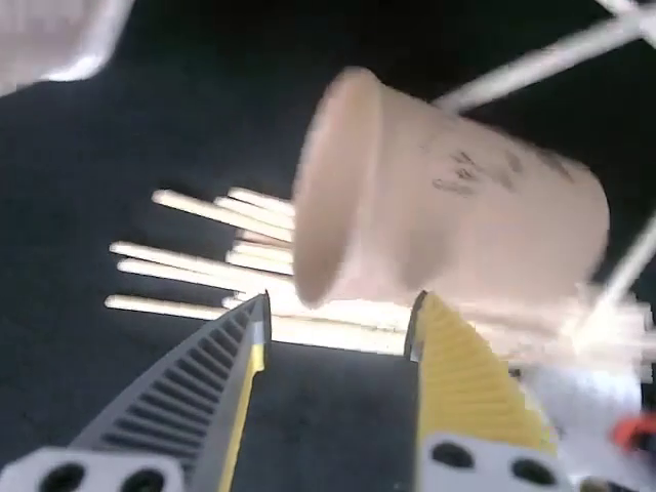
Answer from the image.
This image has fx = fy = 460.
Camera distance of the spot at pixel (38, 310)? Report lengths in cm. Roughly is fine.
20cm.

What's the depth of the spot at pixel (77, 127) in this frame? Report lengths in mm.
173mm.

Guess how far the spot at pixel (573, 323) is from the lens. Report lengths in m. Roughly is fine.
0.22m.

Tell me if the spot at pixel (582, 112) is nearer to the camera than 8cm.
No.

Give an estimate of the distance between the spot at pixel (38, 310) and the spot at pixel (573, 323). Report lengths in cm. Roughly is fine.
25cm.

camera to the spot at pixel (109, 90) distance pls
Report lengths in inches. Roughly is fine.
7in.

